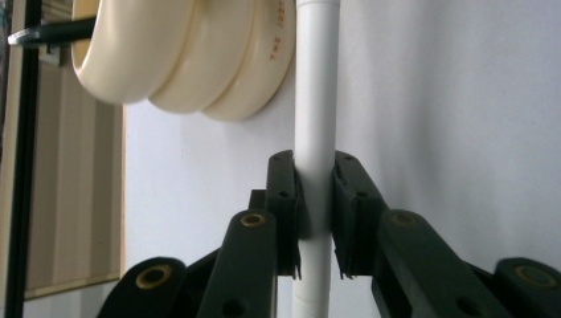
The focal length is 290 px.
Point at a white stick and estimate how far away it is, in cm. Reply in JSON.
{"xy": [316, 93], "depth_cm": 7.9}
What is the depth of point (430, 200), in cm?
11.6
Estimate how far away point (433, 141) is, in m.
0.116
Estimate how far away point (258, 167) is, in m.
0.192
